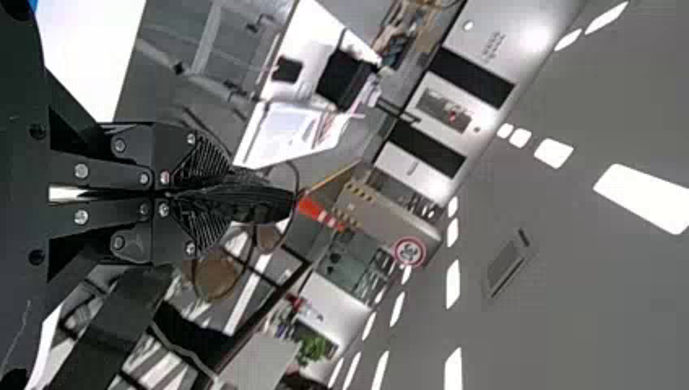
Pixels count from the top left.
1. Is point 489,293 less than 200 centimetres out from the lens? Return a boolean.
False
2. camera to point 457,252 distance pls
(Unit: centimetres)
Approximately 601.0 centimetres.
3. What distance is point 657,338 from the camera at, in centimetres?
The depth is 178.9 centimetres.
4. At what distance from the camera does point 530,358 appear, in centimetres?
About 264.6 centimetres from the camera.
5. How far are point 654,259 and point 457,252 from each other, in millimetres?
Best guess: 3965 millimetres.
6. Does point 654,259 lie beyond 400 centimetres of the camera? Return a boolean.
False
